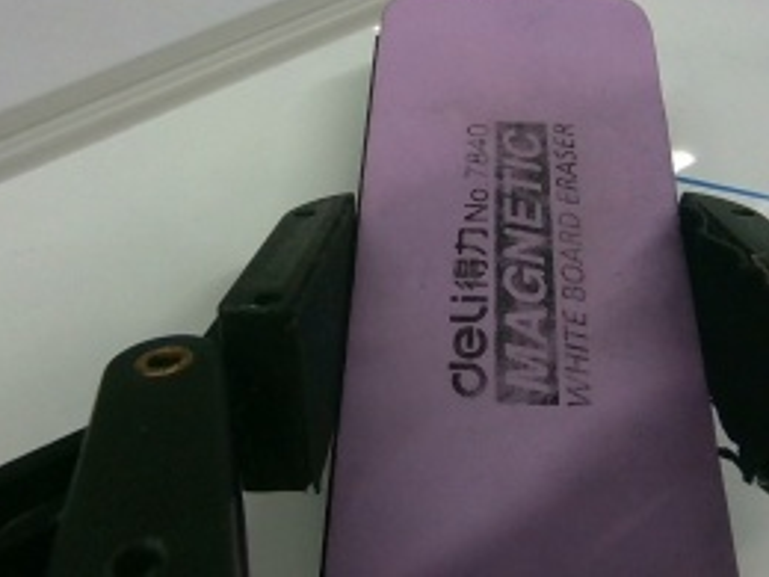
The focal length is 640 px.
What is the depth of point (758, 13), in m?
0.159
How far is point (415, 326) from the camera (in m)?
0.084
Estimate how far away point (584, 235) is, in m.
0.090
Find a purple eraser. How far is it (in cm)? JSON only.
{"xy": [527, 454], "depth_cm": 7.8}
